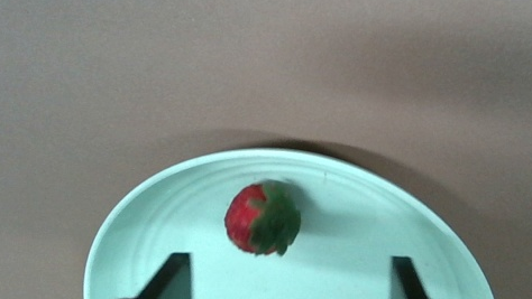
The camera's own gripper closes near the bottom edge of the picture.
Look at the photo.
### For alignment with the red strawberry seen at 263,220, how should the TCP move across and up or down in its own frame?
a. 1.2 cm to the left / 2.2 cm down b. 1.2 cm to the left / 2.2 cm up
b.

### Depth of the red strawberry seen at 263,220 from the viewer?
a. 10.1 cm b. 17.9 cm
b.

